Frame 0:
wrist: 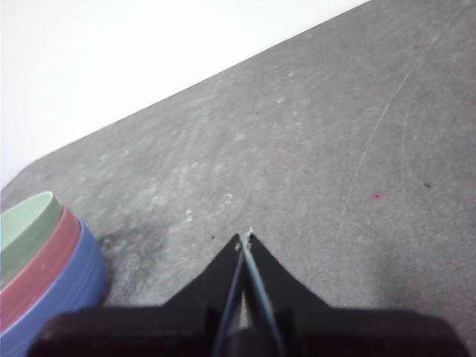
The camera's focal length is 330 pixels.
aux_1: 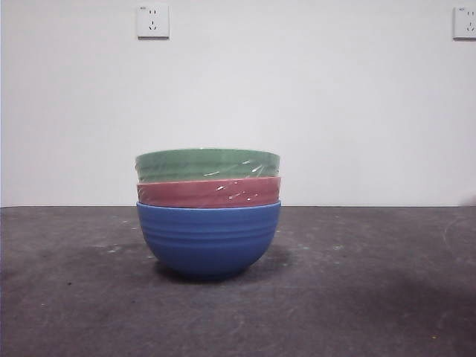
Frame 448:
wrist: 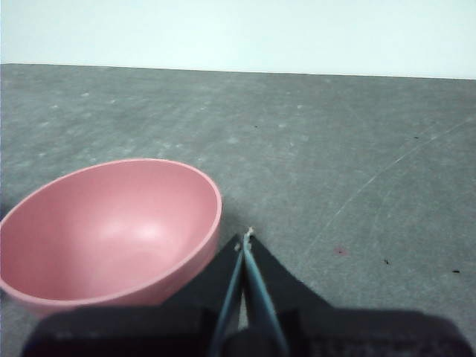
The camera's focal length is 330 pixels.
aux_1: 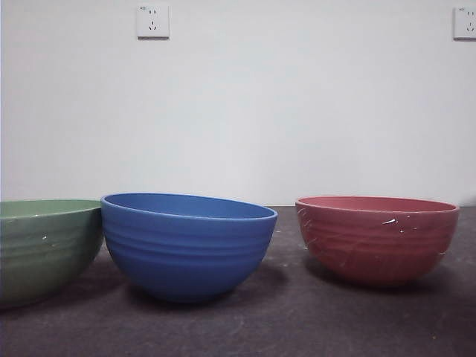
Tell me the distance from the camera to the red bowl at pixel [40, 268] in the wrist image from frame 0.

Approx. 10.6 inches

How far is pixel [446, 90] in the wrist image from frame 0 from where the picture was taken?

Approx. 13.1 inches

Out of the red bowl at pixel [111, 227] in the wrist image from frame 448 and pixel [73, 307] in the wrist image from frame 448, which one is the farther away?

The red bowl at pixel [111, 227] in the wrist image from frame 448

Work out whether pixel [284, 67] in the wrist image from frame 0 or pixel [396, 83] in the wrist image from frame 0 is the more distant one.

Pixel [284, 67] in the wrist image from frame 0

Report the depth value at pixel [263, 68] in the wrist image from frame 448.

Approx. 29.9 inches

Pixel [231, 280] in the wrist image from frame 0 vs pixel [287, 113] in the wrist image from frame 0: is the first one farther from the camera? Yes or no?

No

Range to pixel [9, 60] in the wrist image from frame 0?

Approx. 31.7 inches

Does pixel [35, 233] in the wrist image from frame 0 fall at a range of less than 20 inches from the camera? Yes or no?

Yes

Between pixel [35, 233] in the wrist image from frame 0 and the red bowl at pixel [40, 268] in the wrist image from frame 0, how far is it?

Approx. 1.2 inches

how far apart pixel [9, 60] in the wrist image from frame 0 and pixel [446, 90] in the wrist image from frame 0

Approx. 36.2 inches

